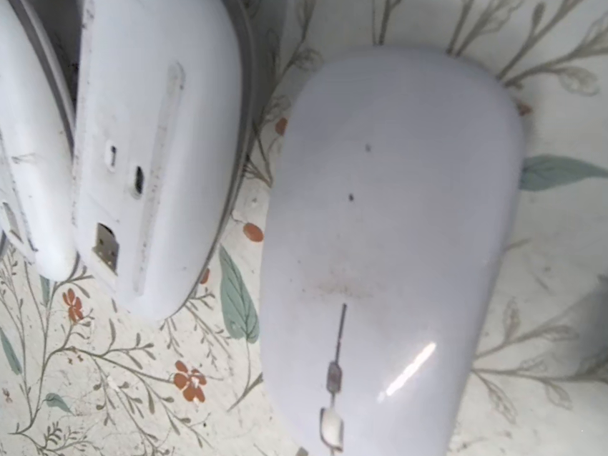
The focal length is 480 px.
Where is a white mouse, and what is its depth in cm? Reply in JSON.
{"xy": [400, 161], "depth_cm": 10.1}
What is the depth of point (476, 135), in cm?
9.5
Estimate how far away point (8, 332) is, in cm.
27.6
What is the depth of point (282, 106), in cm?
13.8
